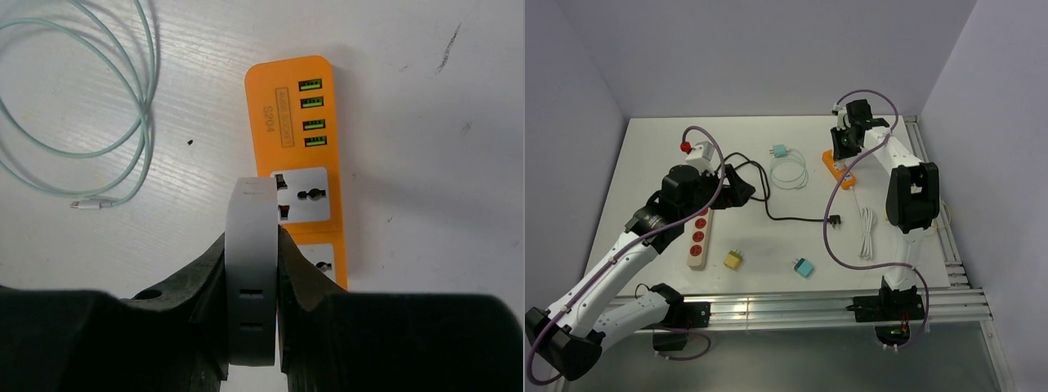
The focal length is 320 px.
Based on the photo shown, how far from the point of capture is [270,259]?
0.10 metres

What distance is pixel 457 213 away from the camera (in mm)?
214

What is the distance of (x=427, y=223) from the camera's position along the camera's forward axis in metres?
0.22

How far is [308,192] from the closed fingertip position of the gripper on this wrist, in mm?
55

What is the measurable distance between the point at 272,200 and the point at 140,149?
15.3cm

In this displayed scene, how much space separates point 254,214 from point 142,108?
0.15m

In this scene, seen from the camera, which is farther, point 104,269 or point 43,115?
point 104,269

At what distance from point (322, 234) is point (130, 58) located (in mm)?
169

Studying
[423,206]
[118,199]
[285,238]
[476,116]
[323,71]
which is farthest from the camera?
[118,199]

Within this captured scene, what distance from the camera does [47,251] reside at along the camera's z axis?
26.9 centimetres

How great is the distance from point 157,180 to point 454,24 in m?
0.21

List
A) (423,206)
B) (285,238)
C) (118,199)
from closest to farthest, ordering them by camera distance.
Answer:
1. (285,238)
2. (423,206)
3. (118,199)

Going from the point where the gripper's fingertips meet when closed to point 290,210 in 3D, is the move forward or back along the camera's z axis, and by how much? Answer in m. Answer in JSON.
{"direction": "forward", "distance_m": 0.047}

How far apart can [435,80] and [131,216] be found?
0.23 m

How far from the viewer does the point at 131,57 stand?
210mm

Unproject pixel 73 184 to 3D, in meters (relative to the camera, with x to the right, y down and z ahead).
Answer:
(-0.150, -0.008, 0.246)

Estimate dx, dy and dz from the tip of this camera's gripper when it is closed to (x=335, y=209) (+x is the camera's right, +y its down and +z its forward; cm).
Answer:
(4.6, -0.9, 4.3)

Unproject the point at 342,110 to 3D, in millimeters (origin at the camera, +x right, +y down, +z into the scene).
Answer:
(47, -53, 203)

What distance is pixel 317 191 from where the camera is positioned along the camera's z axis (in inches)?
7.48

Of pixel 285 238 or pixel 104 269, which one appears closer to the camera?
pixel 285 238

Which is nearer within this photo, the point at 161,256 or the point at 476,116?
the point at 476,116

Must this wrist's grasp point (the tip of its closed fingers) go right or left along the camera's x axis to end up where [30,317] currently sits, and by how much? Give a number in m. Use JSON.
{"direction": "left", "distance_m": 0.019}

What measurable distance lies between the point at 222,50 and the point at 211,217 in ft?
0.38

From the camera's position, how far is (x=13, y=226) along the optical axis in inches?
10.45

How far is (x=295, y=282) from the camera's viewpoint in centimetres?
8.3

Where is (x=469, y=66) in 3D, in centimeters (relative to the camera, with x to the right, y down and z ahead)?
(11.8, -7.5, 18.6)

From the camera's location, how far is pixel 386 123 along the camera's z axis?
202 millimetres
